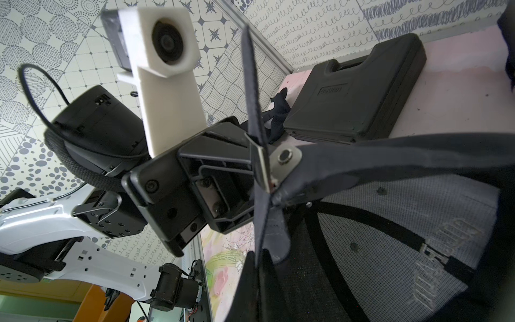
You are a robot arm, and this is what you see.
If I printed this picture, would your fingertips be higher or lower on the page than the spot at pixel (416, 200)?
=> lower
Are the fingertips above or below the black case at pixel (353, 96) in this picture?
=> below
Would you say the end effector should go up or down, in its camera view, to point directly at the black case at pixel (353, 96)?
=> up
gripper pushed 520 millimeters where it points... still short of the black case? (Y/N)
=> N
